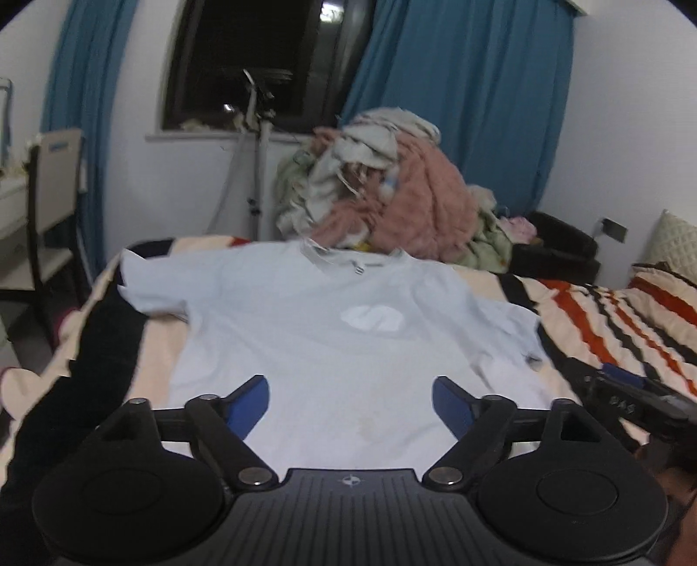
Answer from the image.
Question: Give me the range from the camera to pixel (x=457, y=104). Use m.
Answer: 1.513 m.

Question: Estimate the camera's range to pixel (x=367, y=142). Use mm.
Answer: 1183 mm.

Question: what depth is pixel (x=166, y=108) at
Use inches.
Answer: 51.8 in.

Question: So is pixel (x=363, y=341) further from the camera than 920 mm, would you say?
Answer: No.

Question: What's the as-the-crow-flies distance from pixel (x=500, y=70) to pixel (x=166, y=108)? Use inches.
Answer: 75.6 in.

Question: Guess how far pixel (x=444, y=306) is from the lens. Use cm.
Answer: 59.5 cm.

